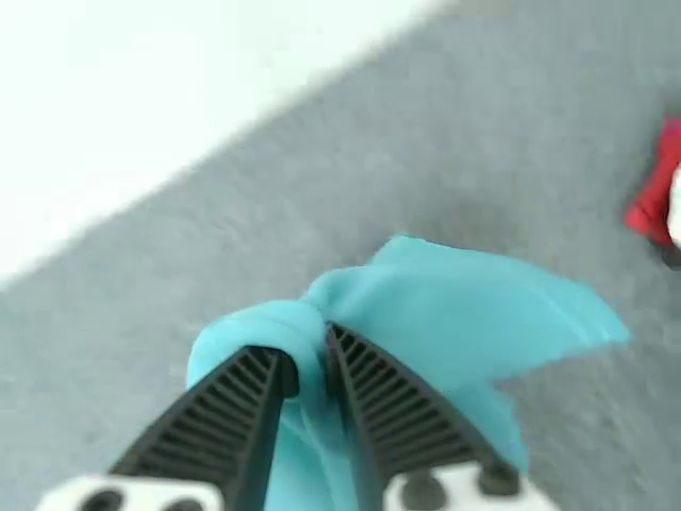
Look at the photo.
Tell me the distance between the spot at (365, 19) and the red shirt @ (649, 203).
About 291 millimeters.
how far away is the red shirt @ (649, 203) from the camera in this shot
About 348 millimeters.
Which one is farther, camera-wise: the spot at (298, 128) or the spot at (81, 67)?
The spot at (298, 128).
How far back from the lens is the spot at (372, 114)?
About 467 millimeters.
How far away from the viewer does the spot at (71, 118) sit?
About 384 millimeters.
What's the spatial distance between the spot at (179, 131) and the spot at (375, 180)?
About 186 millimeters.
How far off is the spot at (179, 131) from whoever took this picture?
About 444 millimeters.
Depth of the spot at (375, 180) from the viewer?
About 436 millimeters.
